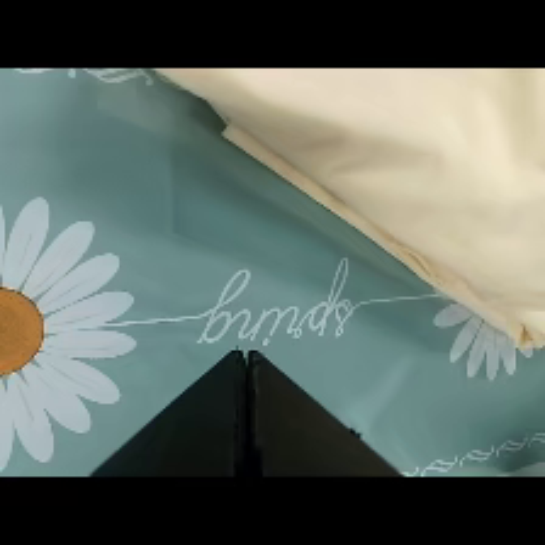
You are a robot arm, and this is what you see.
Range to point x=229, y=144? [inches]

11.5 inches.

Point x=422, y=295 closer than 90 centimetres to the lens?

Yes.

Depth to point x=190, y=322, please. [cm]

29.0 centimetres.

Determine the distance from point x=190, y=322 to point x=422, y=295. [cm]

15.5 centimetres.

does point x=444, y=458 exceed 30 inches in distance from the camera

No.

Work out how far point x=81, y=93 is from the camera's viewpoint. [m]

0.257 metres.

